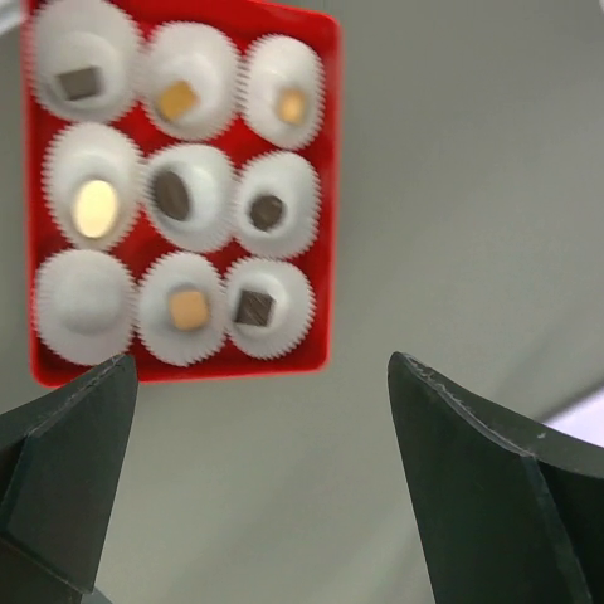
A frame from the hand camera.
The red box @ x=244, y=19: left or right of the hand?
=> left
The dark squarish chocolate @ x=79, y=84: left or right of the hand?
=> left
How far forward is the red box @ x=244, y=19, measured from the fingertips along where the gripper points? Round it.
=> about 28 cm
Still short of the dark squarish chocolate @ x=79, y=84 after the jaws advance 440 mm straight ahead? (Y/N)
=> N
